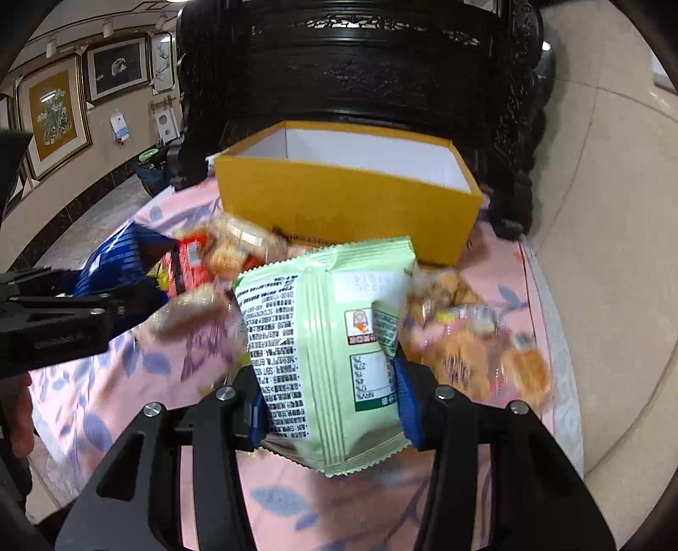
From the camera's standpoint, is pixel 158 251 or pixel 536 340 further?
pixel 536 340

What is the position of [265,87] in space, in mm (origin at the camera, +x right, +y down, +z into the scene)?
(-157, -428, 455)

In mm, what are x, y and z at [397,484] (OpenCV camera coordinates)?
(47, 159, 149)

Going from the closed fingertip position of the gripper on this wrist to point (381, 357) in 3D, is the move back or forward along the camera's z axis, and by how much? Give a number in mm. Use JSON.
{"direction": "back", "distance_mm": 44}

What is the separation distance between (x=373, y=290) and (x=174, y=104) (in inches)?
169.52

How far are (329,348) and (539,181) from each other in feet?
1.69

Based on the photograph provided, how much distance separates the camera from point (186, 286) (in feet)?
0.84

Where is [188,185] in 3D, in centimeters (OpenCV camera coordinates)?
(-31.3, -19.7, 46.6)

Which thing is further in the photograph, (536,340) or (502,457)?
(536,340)

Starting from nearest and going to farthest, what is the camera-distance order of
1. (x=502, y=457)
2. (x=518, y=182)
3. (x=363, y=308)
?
(x=502, y=457), (x=363, y=308), (x=518, y=182)

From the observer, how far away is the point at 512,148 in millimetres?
336

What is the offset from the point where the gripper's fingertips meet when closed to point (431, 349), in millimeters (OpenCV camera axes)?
(82, 26, 81)

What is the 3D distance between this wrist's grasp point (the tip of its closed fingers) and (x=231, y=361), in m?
0.14

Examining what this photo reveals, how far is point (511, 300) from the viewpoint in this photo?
0.938 feet

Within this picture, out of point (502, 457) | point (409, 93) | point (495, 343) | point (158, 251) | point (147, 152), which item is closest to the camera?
point (502, 457)

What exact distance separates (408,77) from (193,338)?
565mm

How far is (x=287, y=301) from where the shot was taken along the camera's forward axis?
0.09m

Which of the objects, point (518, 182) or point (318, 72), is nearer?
point (518, 182)

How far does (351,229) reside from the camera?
0.980ft

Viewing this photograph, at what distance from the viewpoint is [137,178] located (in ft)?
7.94

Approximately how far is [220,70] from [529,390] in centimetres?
77.3

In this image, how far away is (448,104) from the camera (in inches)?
15.97

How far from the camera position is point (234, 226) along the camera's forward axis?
0.934 feet

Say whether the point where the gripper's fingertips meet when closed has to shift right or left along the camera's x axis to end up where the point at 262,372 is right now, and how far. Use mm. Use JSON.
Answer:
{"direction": "left", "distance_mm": 26}

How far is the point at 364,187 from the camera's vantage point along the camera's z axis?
25.6cm

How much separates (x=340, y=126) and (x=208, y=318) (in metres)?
0.38

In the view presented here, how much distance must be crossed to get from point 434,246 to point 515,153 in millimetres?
261
